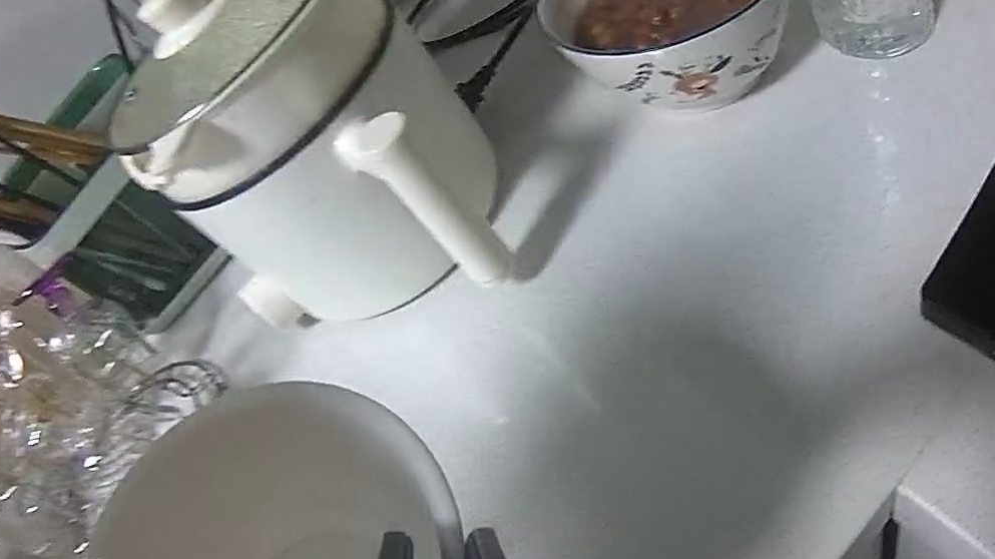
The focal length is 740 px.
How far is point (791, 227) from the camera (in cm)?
31.8
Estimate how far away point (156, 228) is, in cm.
53.1
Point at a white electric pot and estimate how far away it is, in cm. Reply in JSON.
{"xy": [293, 115], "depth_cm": 32.4}
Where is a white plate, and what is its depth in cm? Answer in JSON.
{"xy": [276, 486], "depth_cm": 18.5}
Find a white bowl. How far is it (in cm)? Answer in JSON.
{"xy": [715, 65], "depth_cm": 32.5}
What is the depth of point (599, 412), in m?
0.329
